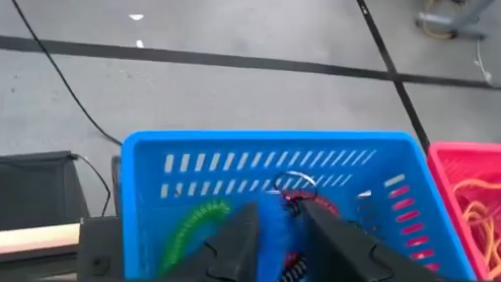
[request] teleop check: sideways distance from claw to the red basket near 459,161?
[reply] About 12.1 centimetres right.
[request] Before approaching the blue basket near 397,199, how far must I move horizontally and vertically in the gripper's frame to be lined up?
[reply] Shift 7.3 centimetres right and 3.0 centimetres down.
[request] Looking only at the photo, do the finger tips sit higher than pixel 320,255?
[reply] Yes.
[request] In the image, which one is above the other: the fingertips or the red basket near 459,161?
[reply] In the image, the red basket near 459,161 is above the fingertips.
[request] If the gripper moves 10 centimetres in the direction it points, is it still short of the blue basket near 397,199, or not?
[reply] No.
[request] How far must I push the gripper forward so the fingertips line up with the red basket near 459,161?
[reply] That'd be 9.8 centimetres.
